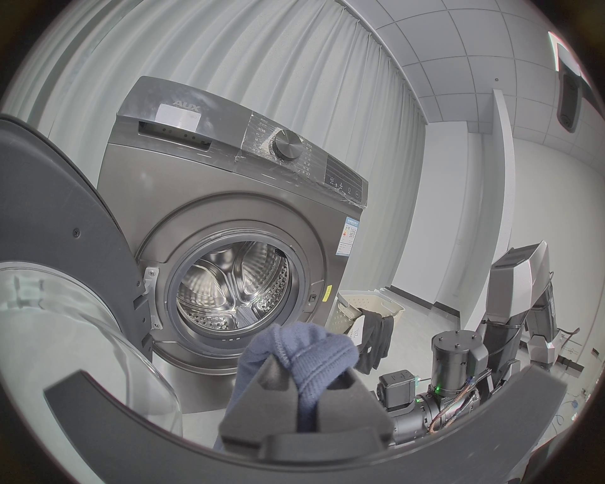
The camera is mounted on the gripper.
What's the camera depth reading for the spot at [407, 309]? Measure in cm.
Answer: 172 cm.
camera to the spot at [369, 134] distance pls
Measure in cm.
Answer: 122 cm.
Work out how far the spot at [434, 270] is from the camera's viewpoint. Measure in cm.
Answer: 186 cm.
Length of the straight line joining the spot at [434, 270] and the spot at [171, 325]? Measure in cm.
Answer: 264 cm.
